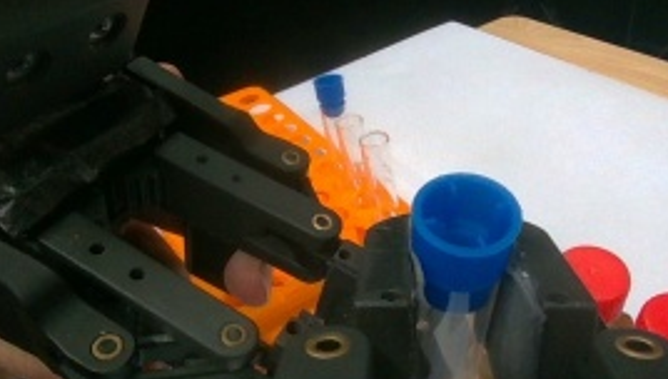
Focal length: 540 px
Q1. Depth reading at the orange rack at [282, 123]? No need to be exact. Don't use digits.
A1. Four hundred seventeen millimetres.

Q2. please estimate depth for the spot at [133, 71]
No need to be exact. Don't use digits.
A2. One hundred sixty-three millimetres.

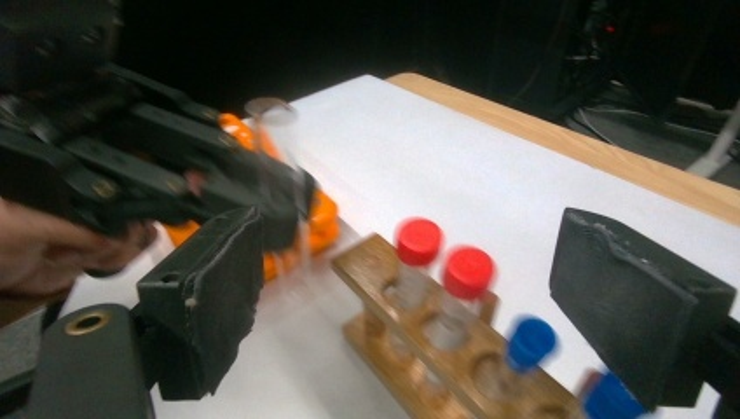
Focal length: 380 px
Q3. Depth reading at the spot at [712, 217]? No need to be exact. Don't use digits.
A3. Three hundred forty-nine millimetres.

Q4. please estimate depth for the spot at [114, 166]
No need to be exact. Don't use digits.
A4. One hundred thirty-six millimetres.

